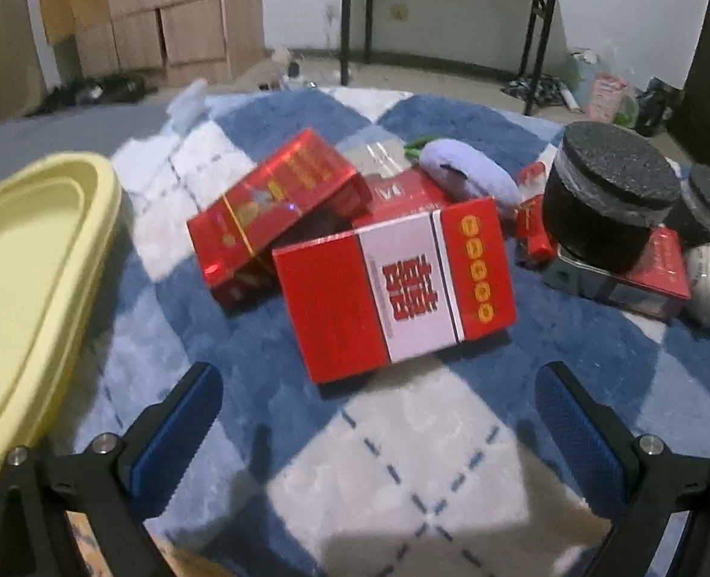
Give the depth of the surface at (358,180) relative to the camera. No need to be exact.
approximately 7 inches

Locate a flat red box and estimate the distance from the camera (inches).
(652,273), 6 inches

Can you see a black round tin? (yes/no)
yes

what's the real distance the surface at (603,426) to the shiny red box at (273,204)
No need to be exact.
approximately 6 inches

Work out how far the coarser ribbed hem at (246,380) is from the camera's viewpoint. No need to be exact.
coarser ribbed hem not visible

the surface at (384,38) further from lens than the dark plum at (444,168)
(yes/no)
not found

